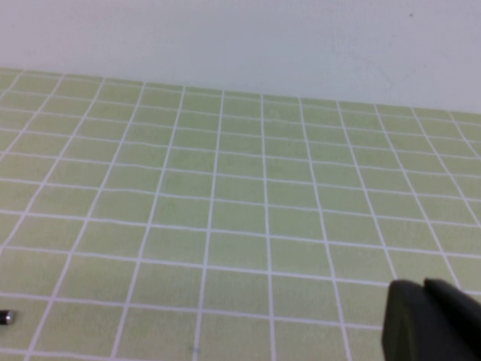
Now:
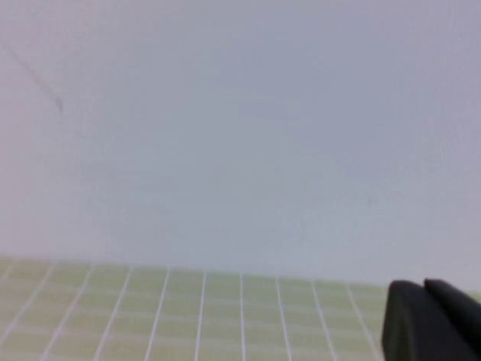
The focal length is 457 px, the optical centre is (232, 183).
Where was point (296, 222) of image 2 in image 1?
[319, 10]
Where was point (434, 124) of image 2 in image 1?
out of view
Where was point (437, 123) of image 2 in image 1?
out of view
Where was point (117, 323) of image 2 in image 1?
[124, 112]
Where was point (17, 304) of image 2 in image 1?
[18, 88]
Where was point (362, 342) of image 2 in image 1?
[375, 139]
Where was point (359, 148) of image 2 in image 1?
out of view
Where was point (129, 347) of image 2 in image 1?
[138, 134]
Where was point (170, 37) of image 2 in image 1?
out of view
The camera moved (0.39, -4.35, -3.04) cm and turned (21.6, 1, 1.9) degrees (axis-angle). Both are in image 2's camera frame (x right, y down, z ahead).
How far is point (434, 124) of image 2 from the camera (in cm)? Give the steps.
In image 1: out of view, so can't triangulate
Estimated depth ~ 57.5 cm
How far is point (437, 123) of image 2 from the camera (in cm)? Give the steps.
In image 1: out of view, so can't triangulate
Estimated depth ~ 57.5 cm
